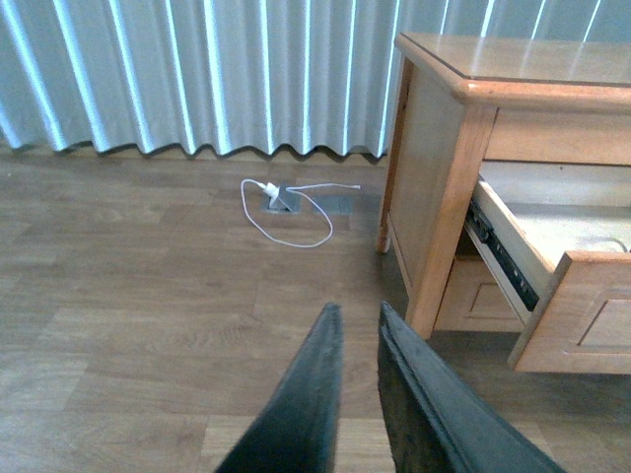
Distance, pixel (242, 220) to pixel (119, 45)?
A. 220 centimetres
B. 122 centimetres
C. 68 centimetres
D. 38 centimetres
C
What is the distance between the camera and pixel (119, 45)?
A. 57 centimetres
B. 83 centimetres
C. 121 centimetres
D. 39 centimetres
C
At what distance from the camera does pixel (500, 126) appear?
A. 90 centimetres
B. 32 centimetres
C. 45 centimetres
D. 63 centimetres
C
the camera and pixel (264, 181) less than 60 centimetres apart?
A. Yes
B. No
B
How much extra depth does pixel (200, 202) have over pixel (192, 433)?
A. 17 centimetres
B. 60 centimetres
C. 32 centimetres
B
